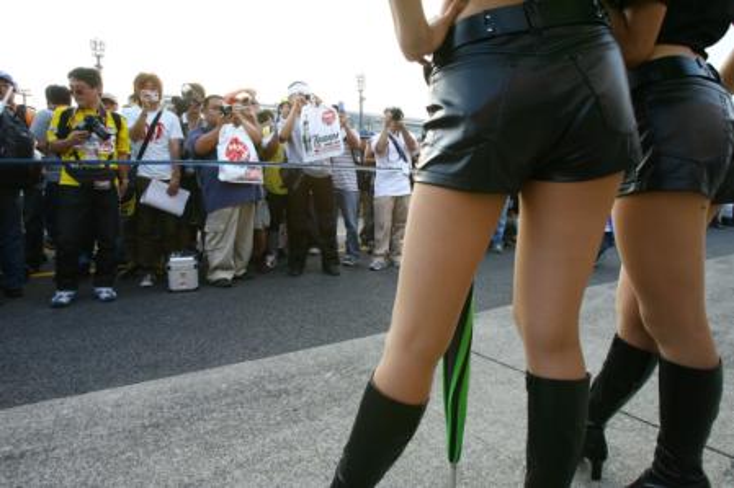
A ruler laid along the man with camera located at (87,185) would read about 5.0 ft.
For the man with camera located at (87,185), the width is 1.4 ft.
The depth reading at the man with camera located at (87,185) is 16.2 ft.
